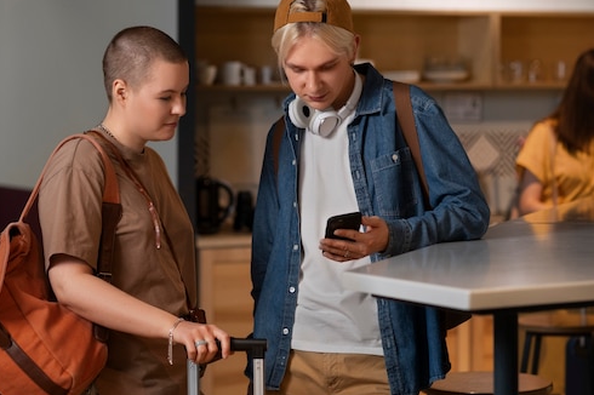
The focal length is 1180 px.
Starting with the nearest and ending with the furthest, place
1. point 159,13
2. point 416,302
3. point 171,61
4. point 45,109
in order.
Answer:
point 416,302 < point 171,61 < point 159,13 < point 45,109

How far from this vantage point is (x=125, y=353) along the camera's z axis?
2142 millimetres

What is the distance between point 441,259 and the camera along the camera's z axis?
2097 mm

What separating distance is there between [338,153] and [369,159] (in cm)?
8

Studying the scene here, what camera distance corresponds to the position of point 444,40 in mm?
6340

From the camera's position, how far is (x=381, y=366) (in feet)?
7.66

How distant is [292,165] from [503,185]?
4182 millimetres

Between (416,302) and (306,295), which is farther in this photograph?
(306,295)

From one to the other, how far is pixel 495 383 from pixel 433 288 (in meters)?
0.36

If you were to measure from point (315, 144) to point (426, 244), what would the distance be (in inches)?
12.8

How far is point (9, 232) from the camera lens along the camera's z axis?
6.57 ft

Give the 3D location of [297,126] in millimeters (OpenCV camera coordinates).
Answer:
(1, -148, 2454)

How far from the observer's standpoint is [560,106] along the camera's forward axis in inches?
196

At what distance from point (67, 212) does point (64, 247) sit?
6cm

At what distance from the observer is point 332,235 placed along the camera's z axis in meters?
2.17

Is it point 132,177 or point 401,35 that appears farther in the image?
point 401,35

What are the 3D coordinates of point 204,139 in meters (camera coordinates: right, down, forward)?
(-0.47, -0.29, 5.99)

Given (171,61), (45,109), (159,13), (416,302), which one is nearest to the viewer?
(416,302)

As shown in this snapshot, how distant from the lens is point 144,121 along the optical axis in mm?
2154

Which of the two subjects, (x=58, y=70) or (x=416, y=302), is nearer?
(x=416, y=302)

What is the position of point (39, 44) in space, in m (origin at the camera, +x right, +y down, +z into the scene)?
(-1.30, -0.77, 5.89)

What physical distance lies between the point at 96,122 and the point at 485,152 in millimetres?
2259

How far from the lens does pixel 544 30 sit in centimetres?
652
